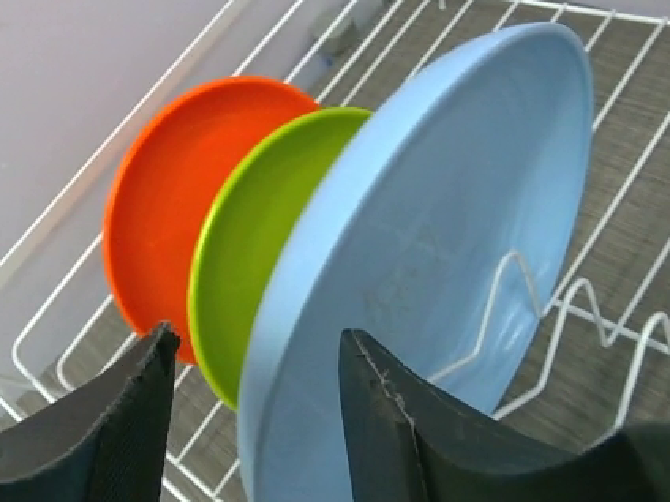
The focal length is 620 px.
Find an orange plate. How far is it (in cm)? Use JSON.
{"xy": [174, 169], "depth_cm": 29.7}
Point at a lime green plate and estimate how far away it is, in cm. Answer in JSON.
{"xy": [263, 198], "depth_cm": 25.6}
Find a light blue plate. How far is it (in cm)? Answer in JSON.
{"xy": [462, 174], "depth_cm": 19.5}
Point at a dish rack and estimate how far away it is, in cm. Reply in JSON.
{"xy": [659, 319], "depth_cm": 28.7}
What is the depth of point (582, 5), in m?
0.39
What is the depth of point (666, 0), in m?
0.36
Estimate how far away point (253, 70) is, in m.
0.44
